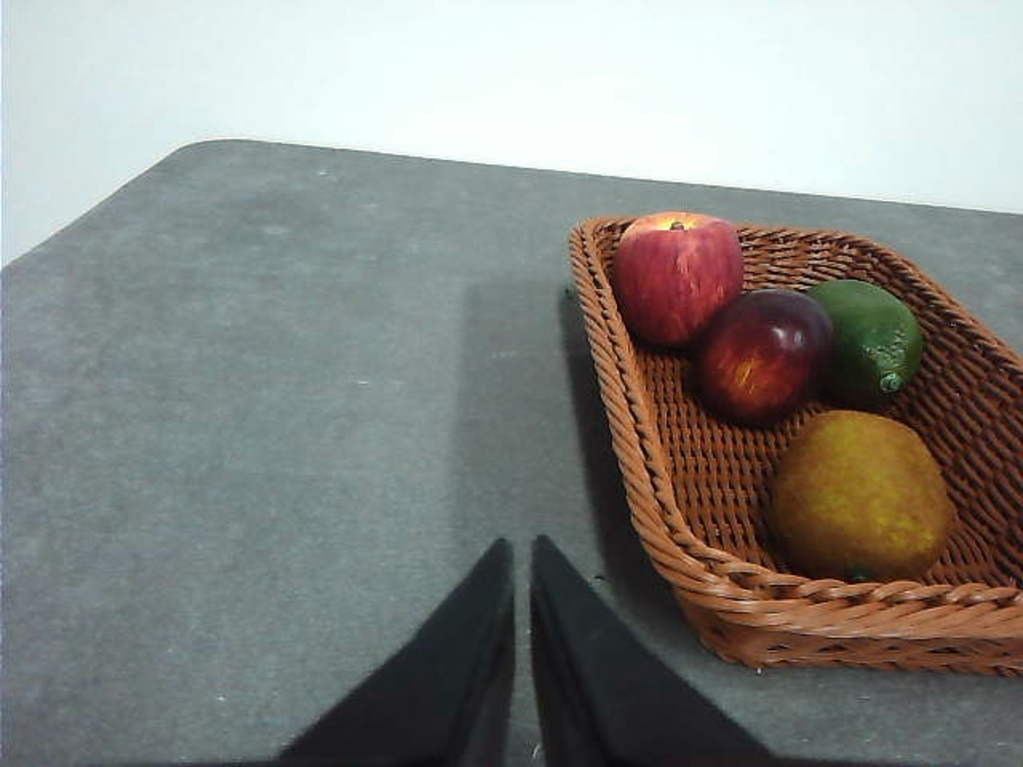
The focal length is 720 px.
Which object, the dark purple fruit seen at column 763, row 353 or the orange fruit seen at column 859, row 494, has more distance to the camera? -> It would be the dark purple fruit.
Of the wicker basket and the apple, which is a longer way from the camera? -> The apple is further away.
Estimate depth: the green fruit seen at column 867, row 339. Report lengths in centimetres. -> Somewhere near 34.7cm.
How much is the width of the dark purple fruit seen at column 763, row 353, in centimetres? -> Maybe 6.8cm.
